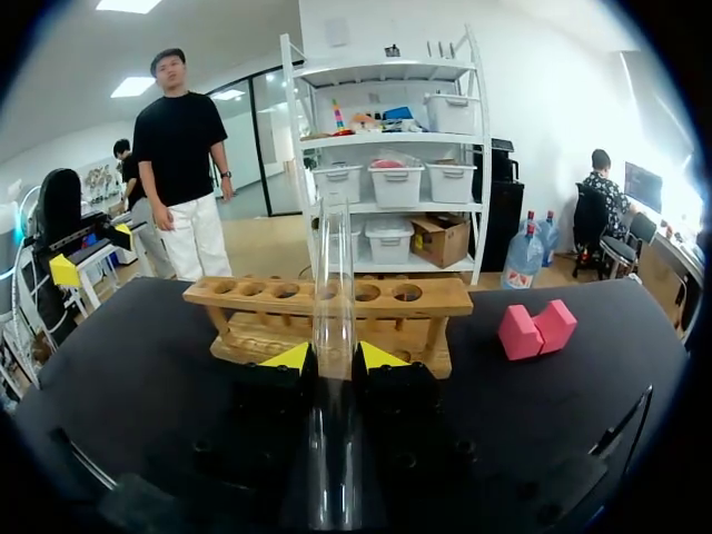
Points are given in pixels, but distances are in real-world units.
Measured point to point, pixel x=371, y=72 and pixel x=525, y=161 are 140.6cm apart.
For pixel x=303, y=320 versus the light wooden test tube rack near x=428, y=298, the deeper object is pixel x=303, y=320.
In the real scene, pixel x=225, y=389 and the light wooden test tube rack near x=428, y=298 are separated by 19.9cm, point to point.
